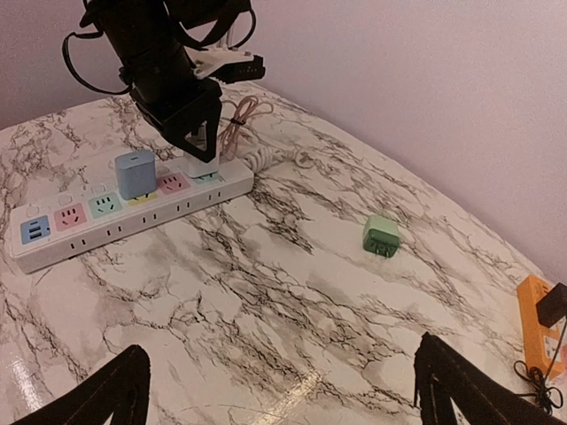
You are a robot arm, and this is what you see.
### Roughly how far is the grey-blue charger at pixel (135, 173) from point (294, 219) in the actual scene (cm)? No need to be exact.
~20 cm

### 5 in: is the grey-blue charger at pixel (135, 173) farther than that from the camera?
yes

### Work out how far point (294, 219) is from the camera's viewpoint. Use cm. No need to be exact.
~38 cm

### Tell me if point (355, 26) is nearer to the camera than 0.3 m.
no

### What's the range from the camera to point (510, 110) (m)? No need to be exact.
~0.38 m

